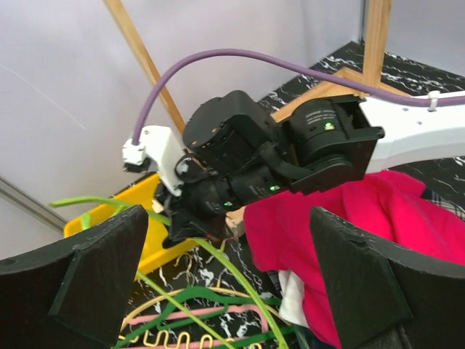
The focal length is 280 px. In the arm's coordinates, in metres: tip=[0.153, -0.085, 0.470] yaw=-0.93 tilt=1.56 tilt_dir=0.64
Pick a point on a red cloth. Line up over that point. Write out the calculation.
Red cloth: at (383, 203)
Spot straight below the gripper: below the image
Gap right in the image: about 0.138 m
Gap up in the image: about 0.124 m
Image right, in the arm's axes = (cos(yaw), sin(yaw)) = (cos(-0.93), sin(-0.93)) = (0.598, -0.802)
Image up, in the arm's axes = (-sin(yaw), cos(yaw)) = (0.802, 0.598)
Move = gap right * image right + gap up * image up = 0.138 * (0.598, -0.802) + 0.124 * (0.802, 0.598) = (0.182, -0.037) m
Target = tip + move = (0.153, -0.085) + (0.182, -0.037) = (0.335, -0.122) m
Distance to move = sqrt(0.182^2 + (-0.037)^2) = 0.186 m
Lined up to begin with (within 0.02 m)? 0.186 >= 0.02, so no
